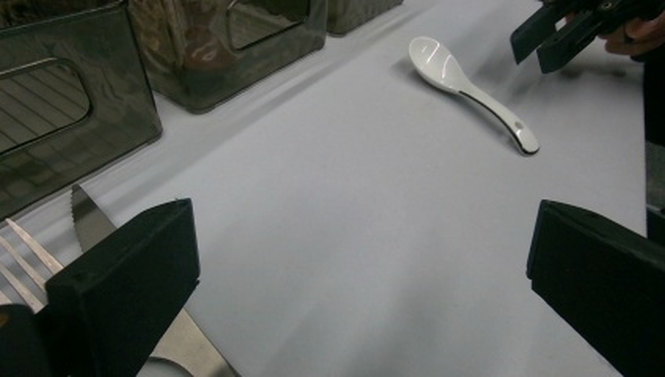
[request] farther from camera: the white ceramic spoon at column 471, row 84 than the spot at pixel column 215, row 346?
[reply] yes
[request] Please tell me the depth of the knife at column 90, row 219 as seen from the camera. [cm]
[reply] 15.8 cm
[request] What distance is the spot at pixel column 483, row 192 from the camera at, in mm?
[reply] 203 mm
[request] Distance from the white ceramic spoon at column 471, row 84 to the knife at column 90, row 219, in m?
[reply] 0.266 m
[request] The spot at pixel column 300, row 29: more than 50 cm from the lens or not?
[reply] no
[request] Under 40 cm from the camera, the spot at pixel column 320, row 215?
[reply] yes
